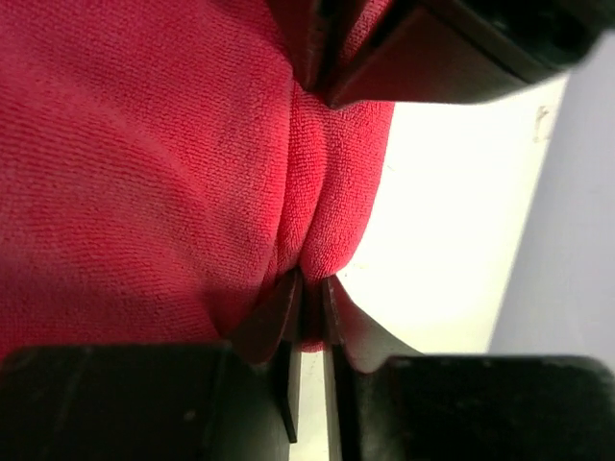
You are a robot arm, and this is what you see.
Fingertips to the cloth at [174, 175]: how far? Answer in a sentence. The gap between the jaw tips and the cloth is about 69 millimeters.
